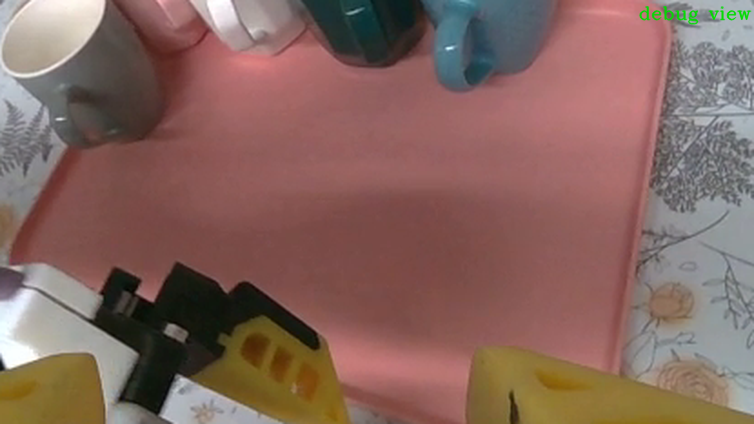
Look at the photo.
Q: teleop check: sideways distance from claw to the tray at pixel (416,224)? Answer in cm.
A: right: 7.9
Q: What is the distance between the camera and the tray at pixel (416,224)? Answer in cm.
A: 39.3
